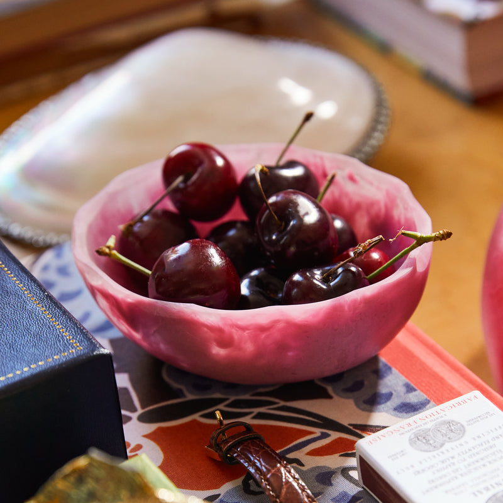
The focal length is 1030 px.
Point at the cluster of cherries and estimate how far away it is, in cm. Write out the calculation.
Position in the image: (250, 245)
Edge pixels: (124, 225), (388, 258)
Size in pixels = √((388 - 124)² + (258 - 225)²) = 266 px
True size ≈ 8.9 cm
Depth = focal length · true size / size in pixels = 1030 · 8.9 / 266 = 34.5 cm
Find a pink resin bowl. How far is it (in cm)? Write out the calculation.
Position in the image: (263, 327)
Edge pixels: (87, 284), (426, 274)
Size in pixels = √((426 - 87)² + (284 - 274)²) = 339 px
True size ≈ 11.1 cm
Depth = focal length · true size / size in pixels = 1030 · 11.1 / 339 = 33.7 cm
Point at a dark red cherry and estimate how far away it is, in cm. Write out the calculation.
Position in the image: (195, 276)
Edge pixels: (152, 270), (239, 282)
Size in pixels = √((239 - 152)² + (282 - 270)²) = 88 px
True size ≈ 2.8 cm
Depth = focal length · true size / size in pixels = 1030 · 2.8 / 88 = 32.8 cm
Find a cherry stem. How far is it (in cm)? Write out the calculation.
Position in the image: (413, 246)
Edge pixels: (366, 276), (446, 229)
Size in pixels = √((446 - 366)² + (276 - 229)²) = 93 px
True size ≈ 2.9 cm
Depth = focal length · true size / size in pixels = 1030 · 2.9 / 93 = 32.1 cm
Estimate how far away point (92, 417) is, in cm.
30.7
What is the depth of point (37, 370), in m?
0.293
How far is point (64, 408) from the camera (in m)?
0.299
